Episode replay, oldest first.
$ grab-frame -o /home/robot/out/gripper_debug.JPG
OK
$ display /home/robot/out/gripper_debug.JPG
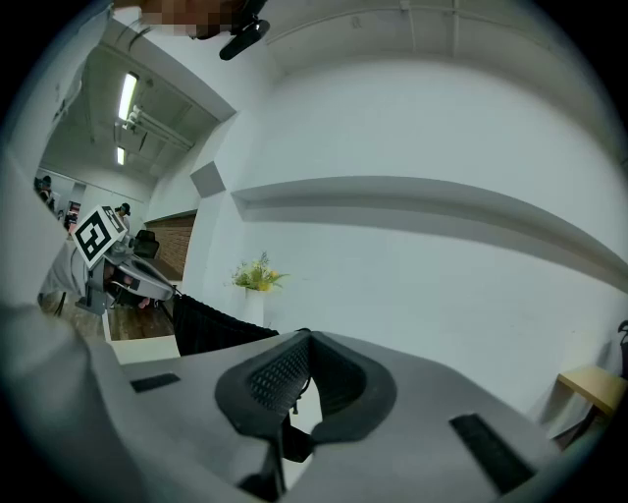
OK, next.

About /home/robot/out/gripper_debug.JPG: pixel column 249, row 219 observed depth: 96 centimetres
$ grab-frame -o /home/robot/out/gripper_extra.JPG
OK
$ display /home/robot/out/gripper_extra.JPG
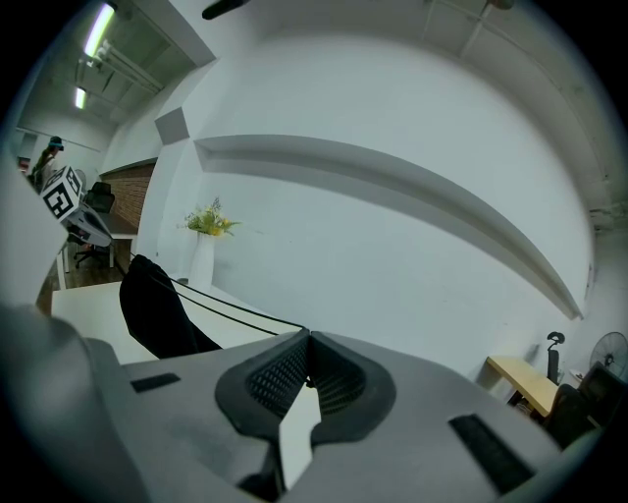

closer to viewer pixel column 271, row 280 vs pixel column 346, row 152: pixel column 346, row 152
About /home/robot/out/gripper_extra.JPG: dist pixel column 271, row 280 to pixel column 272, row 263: 9 centimetres
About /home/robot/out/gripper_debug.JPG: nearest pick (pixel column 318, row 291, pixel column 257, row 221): pixel column 318, row 291
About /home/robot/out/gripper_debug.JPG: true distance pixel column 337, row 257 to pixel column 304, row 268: 17 centimetres
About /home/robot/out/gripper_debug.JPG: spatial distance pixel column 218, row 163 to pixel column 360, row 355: 109 centimetres
